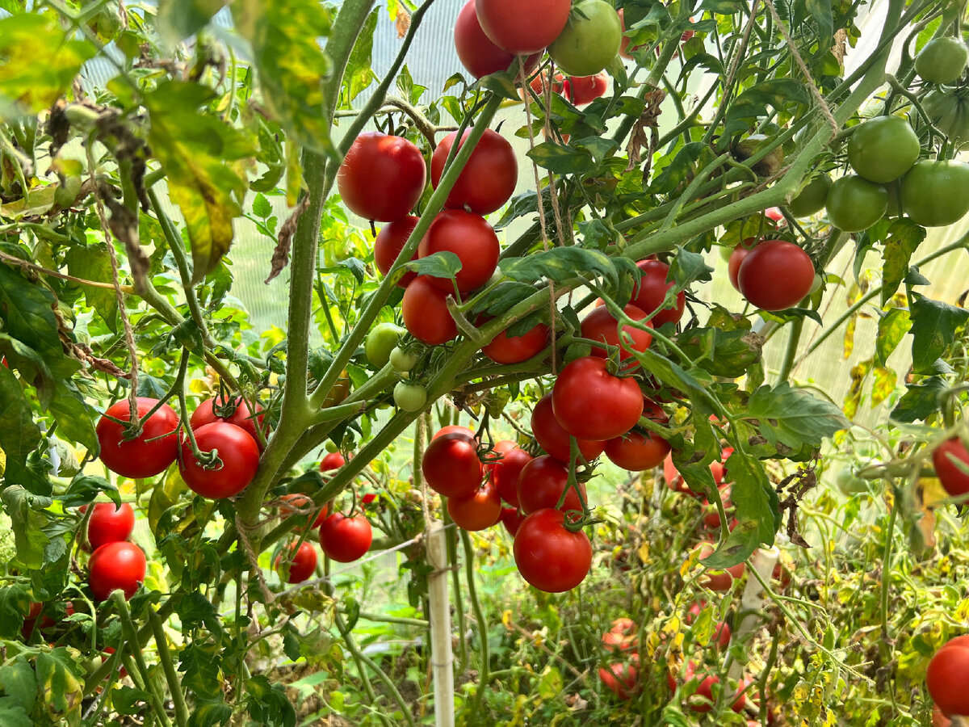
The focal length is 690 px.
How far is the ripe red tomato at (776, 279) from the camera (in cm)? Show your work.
Opposite edges: (737, 275), (814, 275)
Actual size: about 6.4 cm
Size in pixels = 814 - 737 = 77 px
Depth = focal length * actual size / size in pixels = 690 * 6.4 / 77 = 57.4 cm
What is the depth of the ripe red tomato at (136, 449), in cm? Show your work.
Opposite edges: (98, 437), (176, 437)
Actual size: about 6.8 cm
Size in pixels = 176 - 98 = 78 px
Depth = focal length * actual size / size in pixels = 690 * 6.8 / 78 = 60.2 cm
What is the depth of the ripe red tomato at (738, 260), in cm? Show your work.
Opposite edges: (752, 239), (736, 291)
Actual size: about 5.0 cm
Size in pixels = sqrt((752 - 736)^2 + (291 - 239)^2) = 54 px
Depth = focal length * actual size / size in pixels = 690 * 5.0 / 54 = 63.9 cm
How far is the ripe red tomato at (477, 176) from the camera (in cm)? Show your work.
Opposite edges: (430, 172), (517, 172)
Actual size: about 6.4 cm
Size in pixels = 517 - 430 = 87 px
Depth = focal length * actual size / size in pixels = 690 * 6.4 / 87 = 50.8 cm
